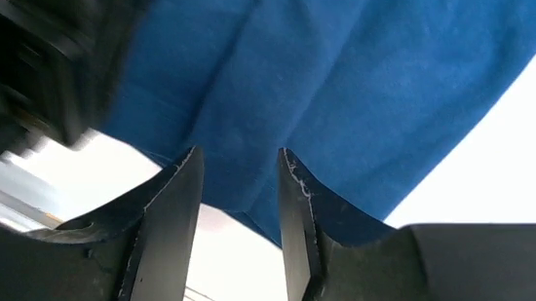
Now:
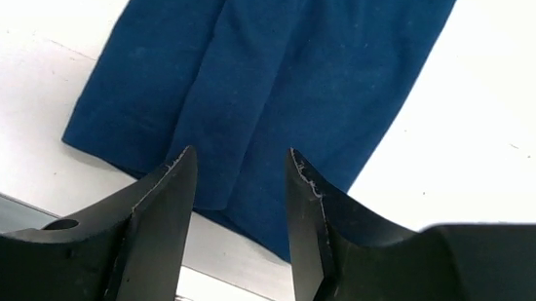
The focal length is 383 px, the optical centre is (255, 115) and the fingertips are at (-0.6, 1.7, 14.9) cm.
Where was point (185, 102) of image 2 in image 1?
[215, 81]
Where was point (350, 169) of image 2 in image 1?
[406, 182]
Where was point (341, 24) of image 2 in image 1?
[429, 1]
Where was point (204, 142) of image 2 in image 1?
[232, 134]
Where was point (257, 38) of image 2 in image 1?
[318, 9]
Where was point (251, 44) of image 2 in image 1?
[309, 16]
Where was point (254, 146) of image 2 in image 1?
[293, 142]
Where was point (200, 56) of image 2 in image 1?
[241, 23]
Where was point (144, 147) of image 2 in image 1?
[161, 129]
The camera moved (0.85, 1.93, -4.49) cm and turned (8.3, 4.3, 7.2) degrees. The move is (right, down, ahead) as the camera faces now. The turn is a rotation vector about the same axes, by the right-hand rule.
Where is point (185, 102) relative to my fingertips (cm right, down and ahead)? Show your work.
In image 1: (215, 81)
Lens distortion: small
With the camera's turn undone = (215, 81) rotated by (-8.3, -4.3, -7.2) degrees = (185, 144)
Disparity in y = 144 - 102 = 42 px
Pixels from centre = 144 - 115 = 29 px
Depth = (focal length * move down - pixels from centre * move ahead) / disparity = (383 * 1.93 - 29 * (-4.49)) / 42 = (739.19 - (-130.21)) / 42 = 869.4 / 42 = 20.7 cm
Right of the camera = (x - centre x) * depth / focal length = (185 - 255) * 20.7 / 383 = -3.8 cm
Down from the camera = (y - centre y) * depth / focal length = (102 - 115) * 20.7 / 383 = -0.7 cm
Offset = (right, down, depth) - fingertips = (-3.8, -0.7, 20.7) - (-0.6, 1.7, 14.9) = (-3.2, -2.4, 5.8) cm
Would closing now pinch that exact spot? no
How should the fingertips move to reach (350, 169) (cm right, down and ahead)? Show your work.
In image 1: (406, 182)
Lens distortion: small
With the camera's turn undone = (406, 182) rotated by (-8.3, -4.3, -7.2) degrees = (389, 220)
Disparity in y = 220 - 169 = 51 px
Pixels from centre = 220 - 115 = 105 px
Depth = (focal length * move down - pixels from centre * move ahead) / disparity = (383 * 1.93 - 105 * (-4.49)) / 51 = (739.19 - (-471.45)) / 51 = 1210.64 / 51 = 23.7 cm
Right of the camera = (x - centre x) * depth / focal length = (350 - 255) * 23.7 / 383 = 5.9 cm
Down from the camera = (y - centre y) * depth / focal length = (169 - 115) * 23.7 / 383 = 3.3 cm
Offset = (right, down, depth) - fingertips = (5.9, 3.3, 23.7) - (-0.6, 1.7, 14.9) = (6.5, 1.6, 8.8) cm
Would closing now pinch that exact spot? no
